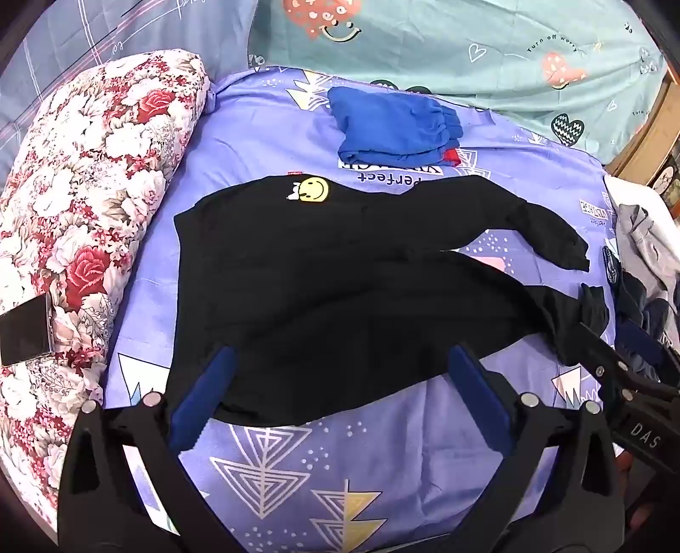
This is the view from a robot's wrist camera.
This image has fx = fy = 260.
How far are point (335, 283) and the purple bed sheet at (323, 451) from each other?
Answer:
about 18.1cm
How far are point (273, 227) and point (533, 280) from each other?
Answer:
about 38.3cm
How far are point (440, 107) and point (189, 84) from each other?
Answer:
about 44.4cm
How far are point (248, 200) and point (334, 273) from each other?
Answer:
about 16.1cm
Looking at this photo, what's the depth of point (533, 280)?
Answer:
about 31.7cm
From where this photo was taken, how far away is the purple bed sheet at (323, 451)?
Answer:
about 21.0cm
